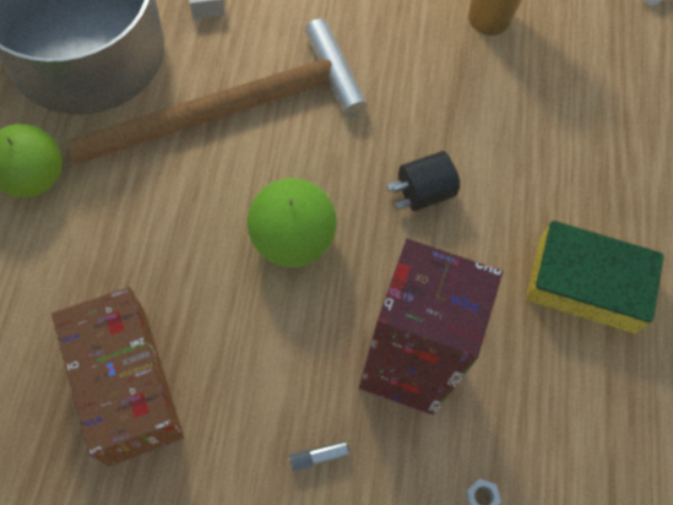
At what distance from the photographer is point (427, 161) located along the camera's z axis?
0.762 metres

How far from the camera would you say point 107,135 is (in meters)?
0.778

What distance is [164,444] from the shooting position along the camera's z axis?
68.8 centimetres

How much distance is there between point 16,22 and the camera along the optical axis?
0.849m

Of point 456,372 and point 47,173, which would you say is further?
point 47,173

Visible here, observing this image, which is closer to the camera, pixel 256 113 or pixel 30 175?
pixel 30 175

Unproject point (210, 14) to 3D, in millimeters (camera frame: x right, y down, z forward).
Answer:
(-137, -259, 863)

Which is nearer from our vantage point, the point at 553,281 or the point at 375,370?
the point at 375,370

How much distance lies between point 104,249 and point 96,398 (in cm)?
17.5

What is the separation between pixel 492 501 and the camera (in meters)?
0.675

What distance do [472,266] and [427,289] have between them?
0.037 meters

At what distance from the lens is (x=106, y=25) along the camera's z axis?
85.3cm

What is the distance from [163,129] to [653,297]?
1.623ft

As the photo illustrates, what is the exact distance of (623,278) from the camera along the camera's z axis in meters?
0.724

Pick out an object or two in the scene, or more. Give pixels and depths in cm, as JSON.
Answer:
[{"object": "sponge", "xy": [596, 277], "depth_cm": 72.3}]

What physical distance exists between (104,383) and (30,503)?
131mm

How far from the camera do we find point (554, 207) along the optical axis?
794 millimetres

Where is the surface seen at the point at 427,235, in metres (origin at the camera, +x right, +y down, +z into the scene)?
(0.089, -0.016, 0.777)
